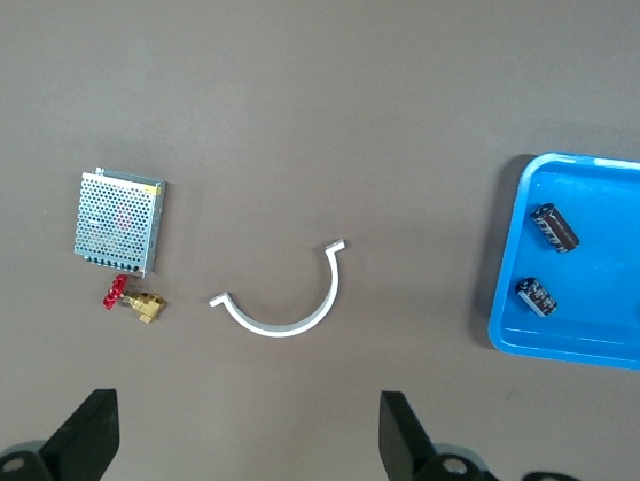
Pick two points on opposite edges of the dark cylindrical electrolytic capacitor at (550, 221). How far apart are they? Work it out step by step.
True size ≈ 6.8 cm
Opposite edges: (539, 206), (571, 249)
Size in pixels = √((571 − 539)² + (249 − 206)²) = 54 px
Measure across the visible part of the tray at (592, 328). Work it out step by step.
True size ≈ 26.2 cm
Opposite edges: (562, 359), (587, 156)
Size in pixels = √((587 − 562)² + (359 − 156)²) = 205 px
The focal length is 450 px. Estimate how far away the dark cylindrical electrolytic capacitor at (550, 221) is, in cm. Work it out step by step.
Distance from the camera = focal length × true size / size in pixels = 450 × 6.8 / 54 = 56.7 cm
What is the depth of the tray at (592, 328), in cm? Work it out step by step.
Distance from the camera = focal length × true size / size in pixels = 450 × 26.2 / 205 = 57.5 cm
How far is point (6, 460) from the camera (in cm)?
10.4
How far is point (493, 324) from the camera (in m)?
0.58
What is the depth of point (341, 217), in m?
0.59
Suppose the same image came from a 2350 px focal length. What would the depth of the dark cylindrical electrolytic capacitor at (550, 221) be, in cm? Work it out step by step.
Distance from the camera = focal length × true size / size in pixels = 2350 × 6.8 / 54 = 295.9 cm
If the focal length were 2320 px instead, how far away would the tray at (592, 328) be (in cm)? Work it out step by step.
Distance from the camera = focal length × true size / size in pixels = 2320 × 26.2 / 205 = 296.5 cm
